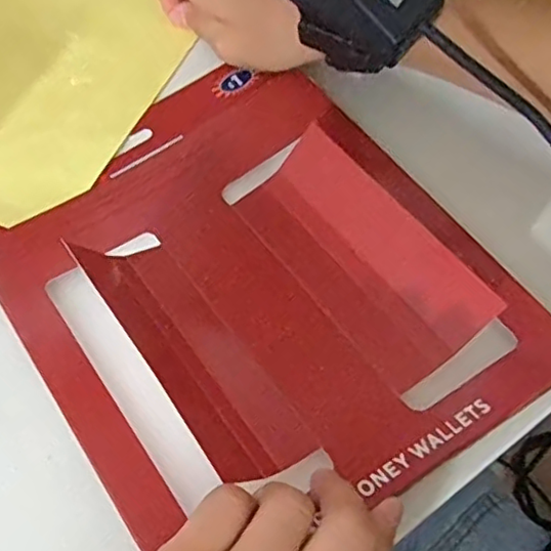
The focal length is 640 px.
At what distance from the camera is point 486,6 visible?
0.30m

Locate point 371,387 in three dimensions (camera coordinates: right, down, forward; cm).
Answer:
(3.9, 4.7, 26.8)

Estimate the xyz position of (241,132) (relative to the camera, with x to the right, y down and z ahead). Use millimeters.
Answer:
(-19, -74, 345)

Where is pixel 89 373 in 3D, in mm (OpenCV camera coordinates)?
(-79, 42, 264)

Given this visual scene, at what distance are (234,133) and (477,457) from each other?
19.9 cm

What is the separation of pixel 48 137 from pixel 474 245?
224mm

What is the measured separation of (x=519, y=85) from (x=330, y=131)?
8.3 cm

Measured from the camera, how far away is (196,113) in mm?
354

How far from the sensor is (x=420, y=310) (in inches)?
11.01

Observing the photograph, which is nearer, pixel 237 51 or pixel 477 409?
pixel 477 409

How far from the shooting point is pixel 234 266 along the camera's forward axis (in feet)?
0.98

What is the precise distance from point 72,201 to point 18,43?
120 mm

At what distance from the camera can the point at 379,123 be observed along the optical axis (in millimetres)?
345

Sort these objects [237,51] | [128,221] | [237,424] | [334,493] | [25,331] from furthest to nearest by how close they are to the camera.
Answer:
[237,51]
[128,221]
[25,331]
[237,424]
[334,493]

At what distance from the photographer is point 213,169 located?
1.099 feet

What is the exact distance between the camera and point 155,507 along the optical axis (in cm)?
23.1

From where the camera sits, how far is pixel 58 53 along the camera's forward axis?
0.37 m

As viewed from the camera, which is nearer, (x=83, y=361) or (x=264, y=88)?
(x=83, y=361)

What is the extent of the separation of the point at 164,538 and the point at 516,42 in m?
0.25

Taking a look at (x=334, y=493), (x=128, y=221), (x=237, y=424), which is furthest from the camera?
(x=128, y=221)

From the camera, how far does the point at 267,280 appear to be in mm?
296

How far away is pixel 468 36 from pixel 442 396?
0.510 ft

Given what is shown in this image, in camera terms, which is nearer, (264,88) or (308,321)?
(308,321)
